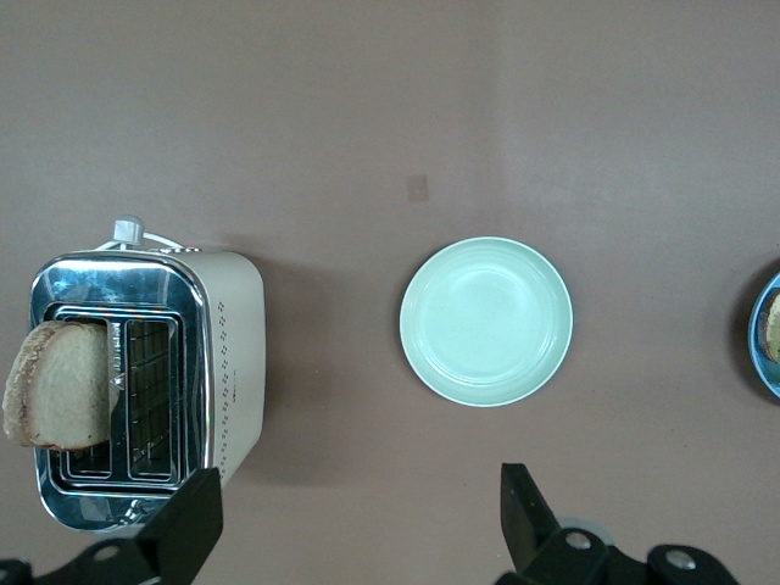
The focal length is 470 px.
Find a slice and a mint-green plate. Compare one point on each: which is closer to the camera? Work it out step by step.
Slice: pixel (59, 384), depth: about 36.2 cm
Mint-green plate: pixel (484, 321), depth: about 55.8 cm
Compare the depths: 36.2 < 55.8
Closer: slice
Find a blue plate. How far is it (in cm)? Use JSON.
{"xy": [757, 350], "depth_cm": 55.3}
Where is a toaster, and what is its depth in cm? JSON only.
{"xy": [146, 384], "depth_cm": 41.1}
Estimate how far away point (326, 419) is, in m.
0.583
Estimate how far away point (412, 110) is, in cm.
54.0
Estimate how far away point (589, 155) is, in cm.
54.3
